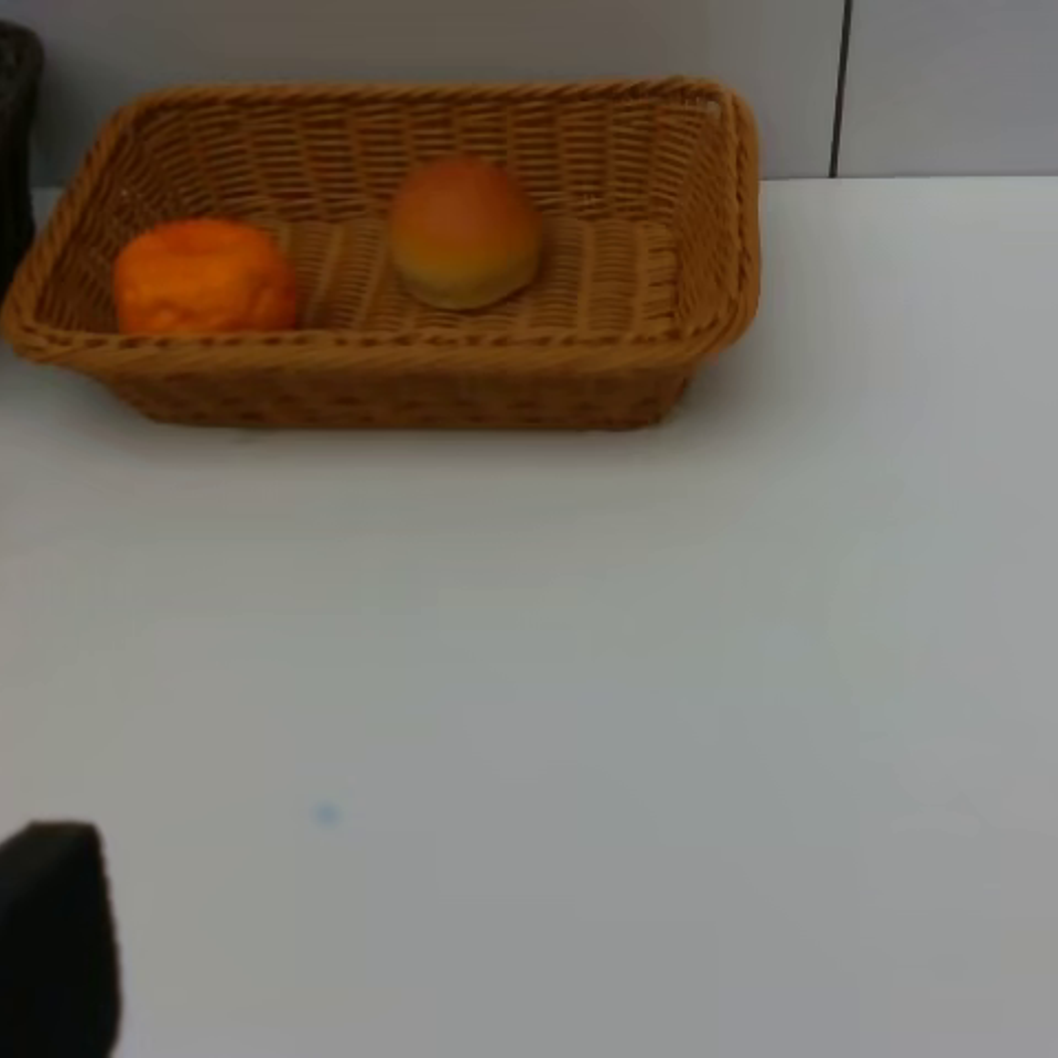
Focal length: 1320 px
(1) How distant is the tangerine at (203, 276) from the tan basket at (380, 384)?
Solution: It's about 80 millimetres.
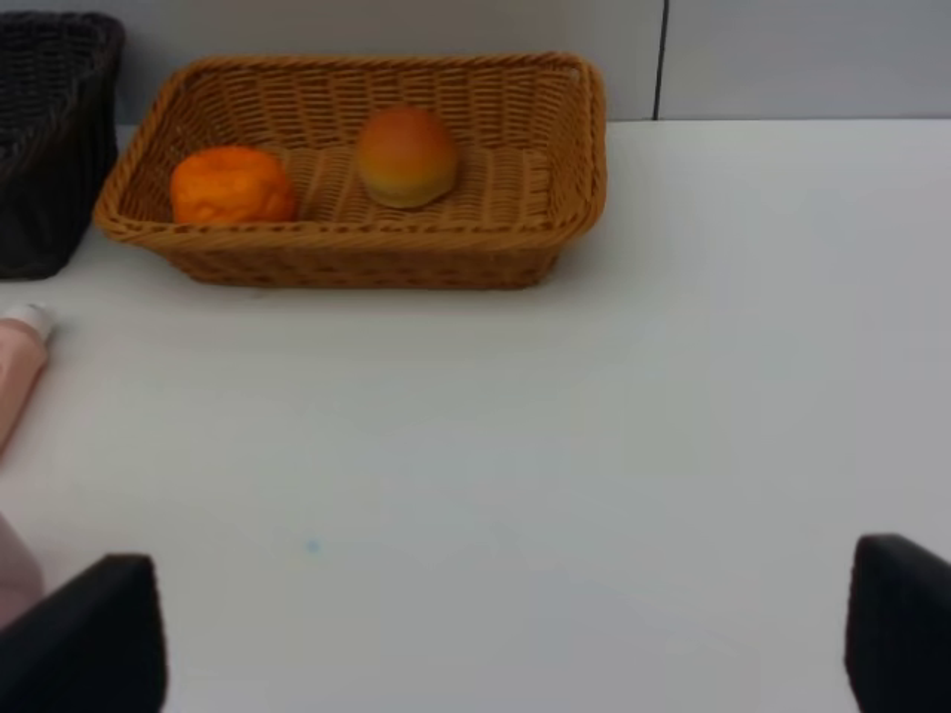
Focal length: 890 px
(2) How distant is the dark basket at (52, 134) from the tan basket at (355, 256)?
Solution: It's about 190 millimetres.
